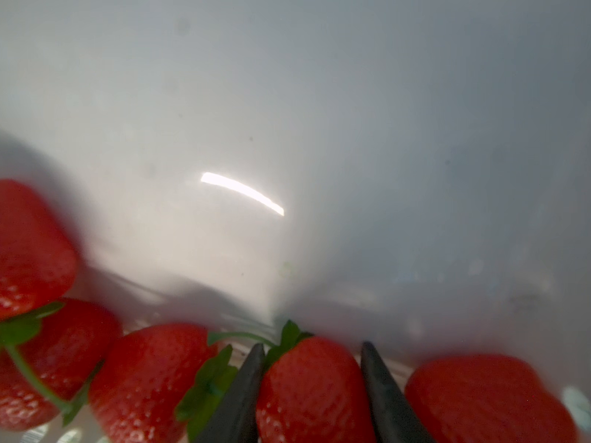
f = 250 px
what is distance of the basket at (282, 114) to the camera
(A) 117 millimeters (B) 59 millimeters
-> B
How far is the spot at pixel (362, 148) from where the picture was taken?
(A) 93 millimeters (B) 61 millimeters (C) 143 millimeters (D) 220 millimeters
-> B
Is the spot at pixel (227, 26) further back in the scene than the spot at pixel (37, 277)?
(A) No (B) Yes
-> A
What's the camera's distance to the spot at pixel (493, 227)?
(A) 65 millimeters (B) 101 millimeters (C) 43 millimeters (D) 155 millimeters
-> A
